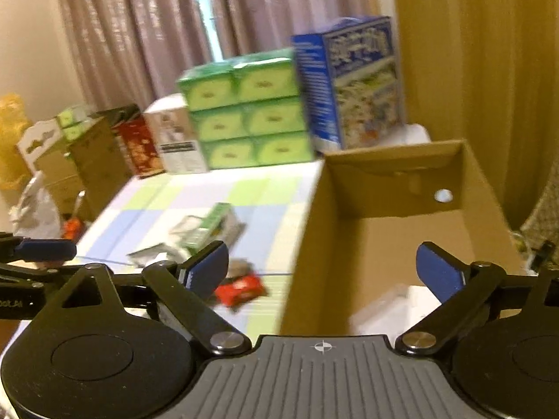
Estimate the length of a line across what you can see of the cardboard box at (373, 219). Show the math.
Real span ≈ 19.9 cm
Edges: (350, 151), (397, 285)
Apparent span = √((397 − 350)² + (285 − 151)²) = 142 px
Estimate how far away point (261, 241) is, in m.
0.535
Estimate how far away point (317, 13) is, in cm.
139.5
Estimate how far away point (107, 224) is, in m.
0.644
